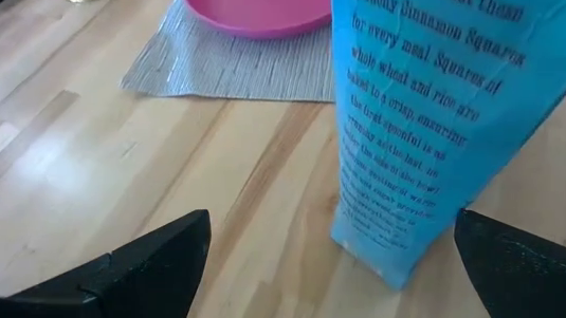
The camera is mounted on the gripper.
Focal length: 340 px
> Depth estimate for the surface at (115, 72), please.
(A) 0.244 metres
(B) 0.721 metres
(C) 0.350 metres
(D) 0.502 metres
(C)
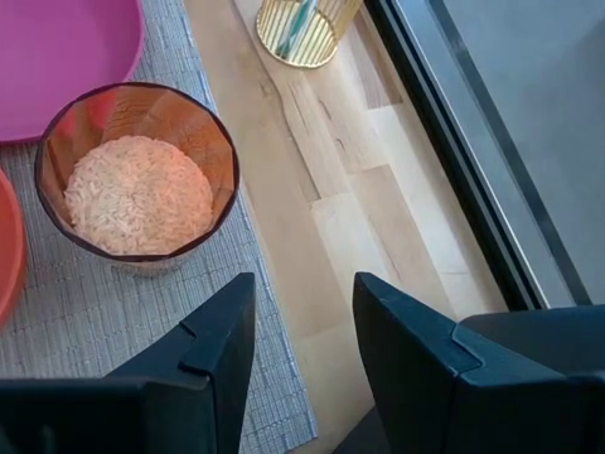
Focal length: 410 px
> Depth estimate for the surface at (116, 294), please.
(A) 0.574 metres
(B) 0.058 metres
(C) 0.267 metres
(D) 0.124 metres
(C)
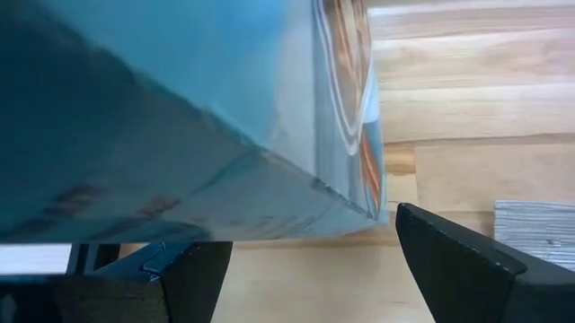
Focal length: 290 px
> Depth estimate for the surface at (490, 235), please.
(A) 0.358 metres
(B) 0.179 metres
(B)
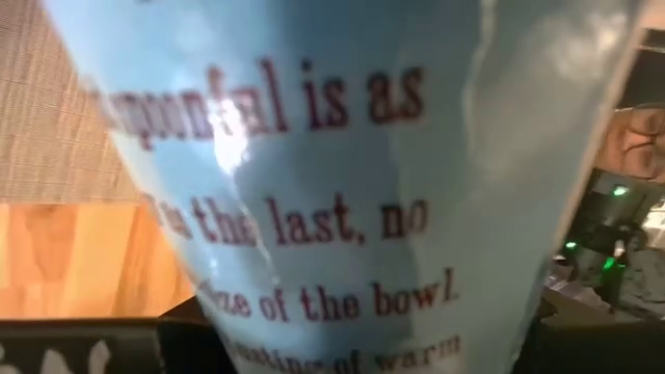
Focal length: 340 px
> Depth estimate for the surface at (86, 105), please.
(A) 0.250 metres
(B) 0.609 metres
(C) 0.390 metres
(A)
